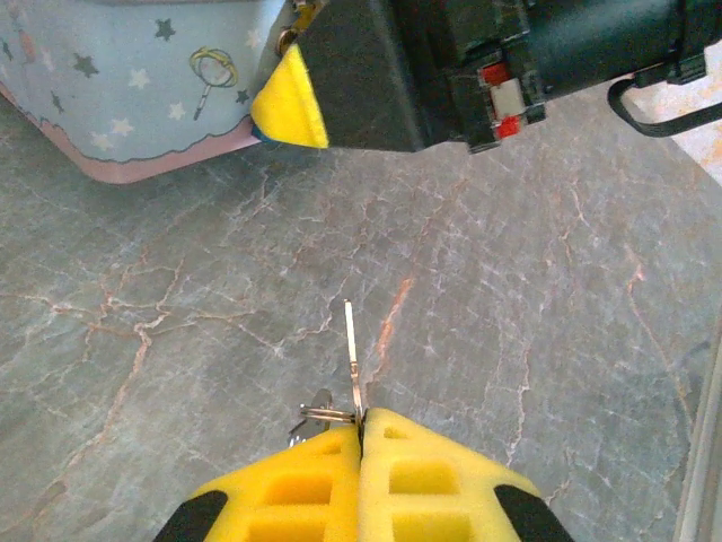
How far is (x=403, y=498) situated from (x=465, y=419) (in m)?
0.16

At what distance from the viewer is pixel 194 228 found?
0.20 m

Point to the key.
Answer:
[353, 356]

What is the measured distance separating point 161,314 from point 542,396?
0.20 m

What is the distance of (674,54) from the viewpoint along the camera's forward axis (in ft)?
0.42

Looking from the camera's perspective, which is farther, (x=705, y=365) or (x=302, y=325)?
(x=705, y=365)

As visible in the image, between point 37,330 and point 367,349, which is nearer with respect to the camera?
point 37,330

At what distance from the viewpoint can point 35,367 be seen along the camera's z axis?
14.8 cm

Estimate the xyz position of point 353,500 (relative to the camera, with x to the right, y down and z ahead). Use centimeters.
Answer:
(0.0, 3.2, 6.1)

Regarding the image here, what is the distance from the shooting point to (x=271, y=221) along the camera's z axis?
0.727ft

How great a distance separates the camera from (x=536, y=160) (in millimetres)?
377

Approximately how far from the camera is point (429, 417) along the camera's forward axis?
8.02 inches

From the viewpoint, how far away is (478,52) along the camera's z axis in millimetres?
115

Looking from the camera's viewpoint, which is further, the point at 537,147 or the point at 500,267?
the point at 537,147

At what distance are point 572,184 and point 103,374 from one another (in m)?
0.38

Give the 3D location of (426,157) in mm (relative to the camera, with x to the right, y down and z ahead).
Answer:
(50, -80, 309)

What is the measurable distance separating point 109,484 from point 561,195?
0.36 m

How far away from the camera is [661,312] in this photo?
0.34 meters
